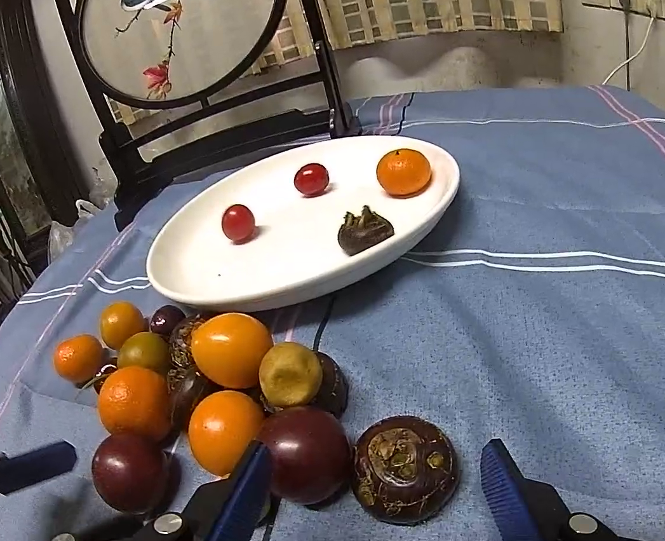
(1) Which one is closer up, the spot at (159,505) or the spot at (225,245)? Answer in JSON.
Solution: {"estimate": "spot at (159,505)"}
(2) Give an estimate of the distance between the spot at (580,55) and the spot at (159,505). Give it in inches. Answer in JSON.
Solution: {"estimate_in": 48.8}
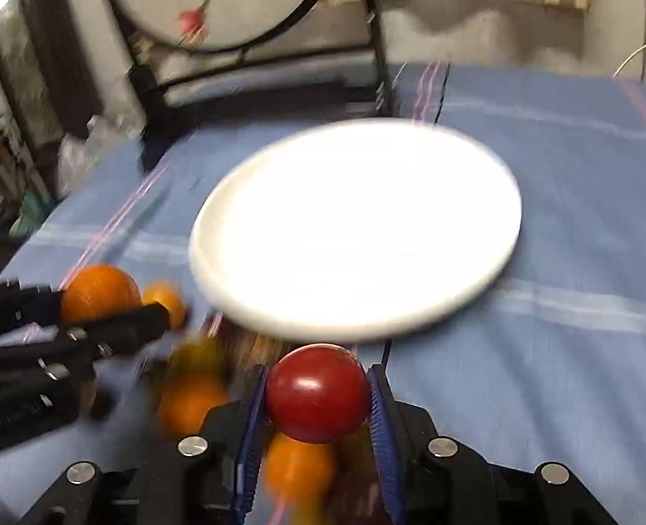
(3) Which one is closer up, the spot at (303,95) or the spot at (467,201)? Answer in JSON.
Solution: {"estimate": "spot at (467,201)"}
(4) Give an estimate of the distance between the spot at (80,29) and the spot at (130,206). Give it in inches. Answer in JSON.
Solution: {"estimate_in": 56.1}
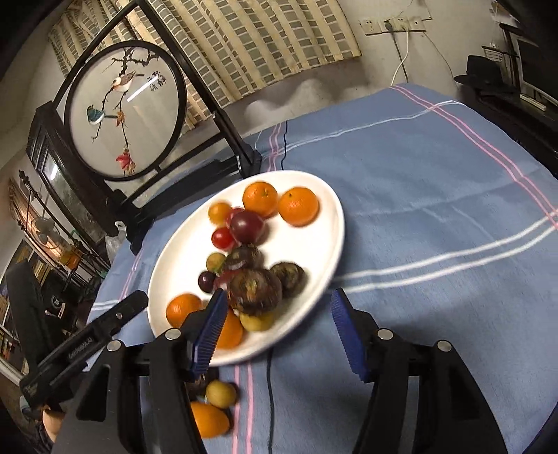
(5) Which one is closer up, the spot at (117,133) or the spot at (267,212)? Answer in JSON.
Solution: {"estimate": "spot at (267,212)"}
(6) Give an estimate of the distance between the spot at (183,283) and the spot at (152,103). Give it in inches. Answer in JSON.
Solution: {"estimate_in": 12.7}
